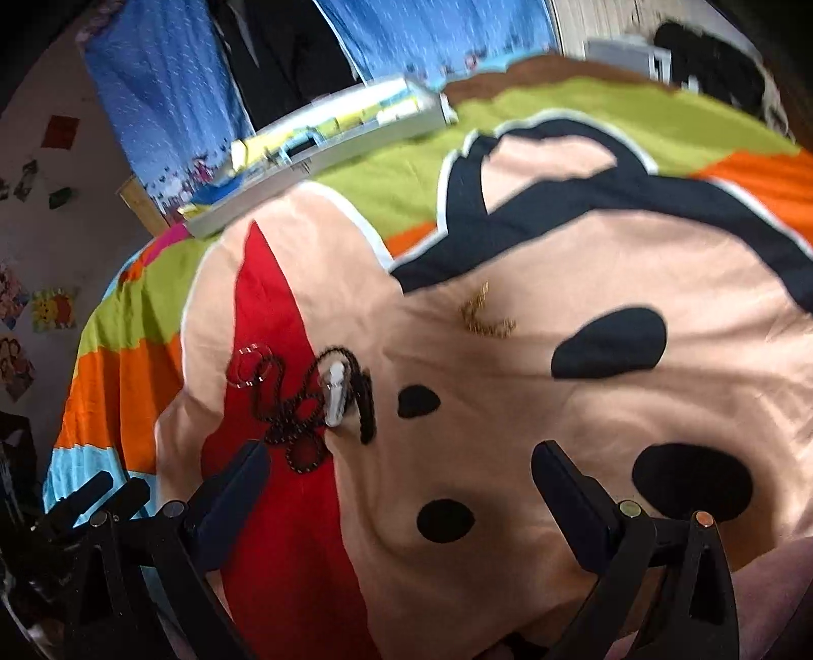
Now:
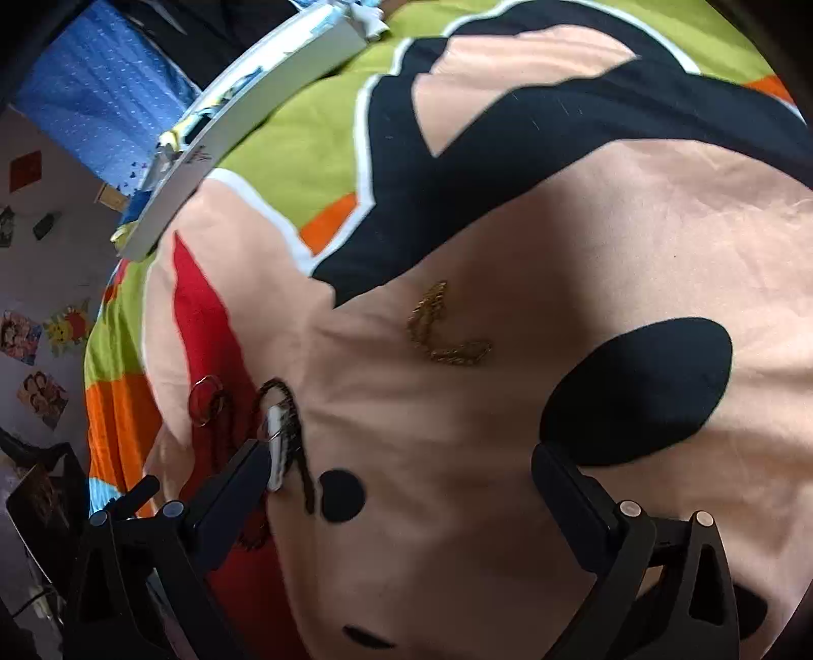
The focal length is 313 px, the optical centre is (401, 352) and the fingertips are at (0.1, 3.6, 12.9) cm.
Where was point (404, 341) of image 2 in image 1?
[455, 321]
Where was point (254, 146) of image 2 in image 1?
[350, 174]
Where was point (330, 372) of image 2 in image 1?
[393, 340]
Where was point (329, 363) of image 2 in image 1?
[393, 335]
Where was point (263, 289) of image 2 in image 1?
[337, 278]
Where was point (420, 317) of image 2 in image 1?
[468, 306]
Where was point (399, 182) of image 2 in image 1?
[464, 222]
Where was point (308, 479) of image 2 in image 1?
[367, 415]
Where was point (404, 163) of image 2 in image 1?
[469, 212]
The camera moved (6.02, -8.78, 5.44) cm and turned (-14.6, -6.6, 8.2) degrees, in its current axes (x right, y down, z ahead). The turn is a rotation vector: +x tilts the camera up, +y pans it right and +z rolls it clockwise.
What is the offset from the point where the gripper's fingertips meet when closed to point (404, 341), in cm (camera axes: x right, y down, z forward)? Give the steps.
In image 1: (455, 321)
Lens distortion: small
Corrected for the turn = (455, 321) rotated by (14.6, 6.6, -8.2) degrees = (486, 224)
Disparity in y = 224 − 341 = -117 px
Pixels from centre = 224 − 352 = -128 px
Depth = (focal length × move down − pixels from centre × move ahead) / disparity = (313 × (-8.78) − (-128) × 5.44) / (-117) = (-2748.14 − (-696.32)) / (-117) = -2051.82 / (-117) = 17.5 cm
Right of the camera = (x − centre x) × depth / focal length = (404 − 401) × 17.5 / 313 = 0.2 cm
Down from the camera = (y − centre y) × depth / focal length = (341 − 352) × 17.5 / 313 = -0.6 cm
Offset = (right, down, depth) − fingertips = (0.2, -0.6, 17.5) − (0.1, 3.6, 12.9) = (0.1, -4.2, 4.6) cm
Between the fingers? no
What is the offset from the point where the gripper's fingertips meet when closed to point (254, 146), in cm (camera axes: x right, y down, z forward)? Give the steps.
In image 1: (350, 174)
Lens distortion: too large to triangulate
Estimated depth ≈ 19.0 cm
Right of the camera ≈ -11.8 cm
Down from the camera ≈ -16.6 cm
Offset = (right, down, depth) − fingertips = (-11.8, -16.6, 19.0) − (0.1, 3.6, 12.9) = (-11.9, -20.2, 6.1) cm
Between the fingers? no
